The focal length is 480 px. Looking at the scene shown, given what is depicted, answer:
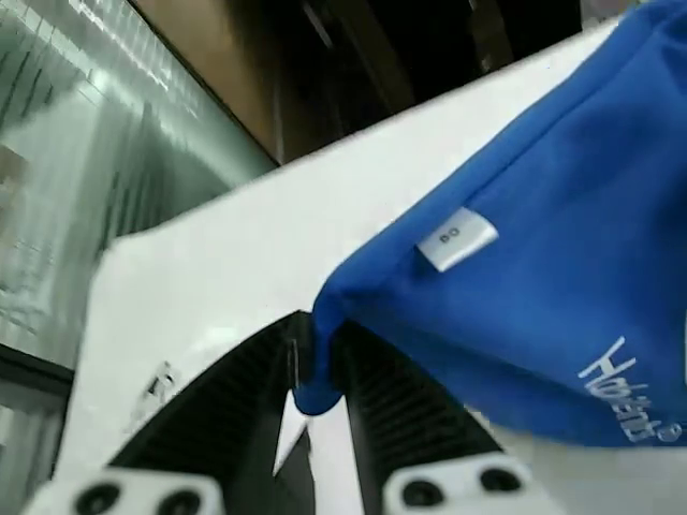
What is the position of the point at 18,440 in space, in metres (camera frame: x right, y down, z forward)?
(-0.441, 0.249, 0.660)

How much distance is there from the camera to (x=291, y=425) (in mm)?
420

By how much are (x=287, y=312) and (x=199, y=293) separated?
142 millimetres

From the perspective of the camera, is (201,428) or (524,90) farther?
(524,90)

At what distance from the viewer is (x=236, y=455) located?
0.278 feet

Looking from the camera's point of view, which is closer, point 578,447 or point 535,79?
point 578,447

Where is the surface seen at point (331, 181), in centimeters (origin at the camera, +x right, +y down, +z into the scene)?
(-1.4, -9.1, 57.7)

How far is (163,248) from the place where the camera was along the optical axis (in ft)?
2.185

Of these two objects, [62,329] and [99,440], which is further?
[62,329]

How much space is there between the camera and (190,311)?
0.575m

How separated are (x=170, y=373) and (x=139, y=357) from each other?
6.3cm

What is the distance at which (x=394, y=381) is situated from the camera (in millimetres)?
104

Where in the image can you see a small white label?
(456,239)

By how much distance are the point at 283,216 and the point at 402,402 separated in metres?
0.499

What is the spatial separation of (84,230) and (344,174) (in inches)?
20.55

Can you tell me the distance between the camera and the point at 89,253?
834 mm

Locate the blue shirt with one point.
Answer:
(558, 291)

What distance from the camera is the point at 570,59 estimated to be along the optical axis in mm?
509

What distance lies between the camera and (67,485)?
72 mm
